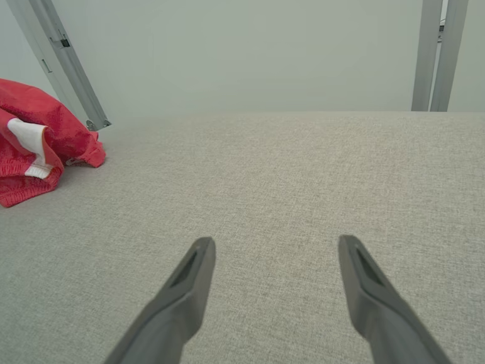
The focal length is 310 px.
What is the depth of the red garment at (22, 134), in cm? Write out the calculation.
Real span ≈ 14.6 cm
Edges: (1, 78), (44, 192)
Span in the image = √((44 − 1)² + (192 − 78)²) = 122 px
Distance from the camera = focal length × real span / span in the image = 310 × 14.6 / 122 = 37.1 cm
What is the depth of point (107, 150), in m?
0.48
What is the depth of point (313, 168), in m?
0.32
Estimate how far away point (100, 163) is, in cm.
42.9
